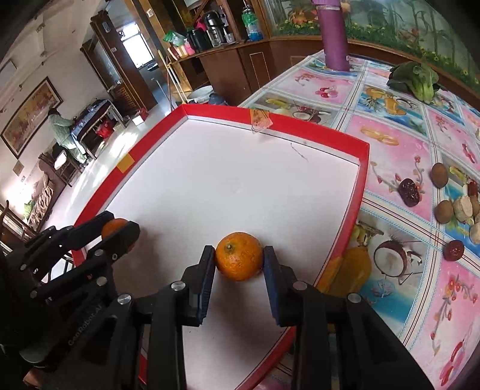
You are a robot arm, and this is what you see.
Query: For my lab report, what is the width of the orange at pixel (239, 253) (metres)? Just the number.
Result: 0.029
Query: How far off is the orange at pixel (239, 253) from whoever took this picture (metres)? Just the number.
Result: 0.105
